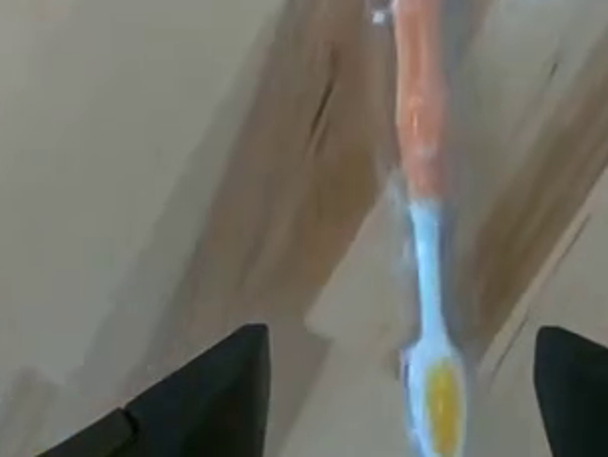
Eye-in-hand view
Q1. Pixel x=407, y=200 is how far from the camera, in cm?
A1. Pixel x=407, y=200 sits about 16.0 cm away.

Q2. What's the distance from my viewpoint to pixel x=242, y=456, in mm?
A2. It's 89 mm away.

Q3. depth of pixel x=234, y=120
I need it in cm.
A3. 16.1 cm.

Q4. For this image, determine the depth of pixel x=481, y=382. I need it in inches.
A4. Approximately 6.5 in.

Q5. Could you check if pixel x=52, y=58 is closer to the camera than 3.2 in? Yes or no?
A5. no

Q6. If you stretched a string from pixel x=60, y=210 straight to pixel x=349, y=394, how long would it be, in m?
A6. 0.087 m or so.

